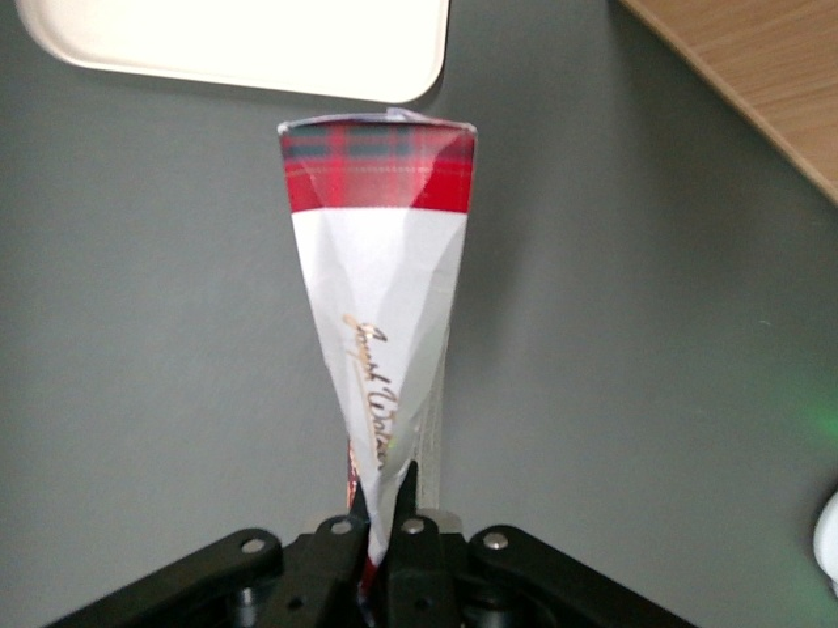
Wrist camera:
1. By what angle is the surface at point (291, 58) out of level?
0°
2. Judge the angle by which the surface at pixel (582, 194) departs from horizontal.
0°
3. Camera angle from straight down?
16°
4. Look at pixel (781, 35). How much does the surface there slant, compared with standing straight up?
1°
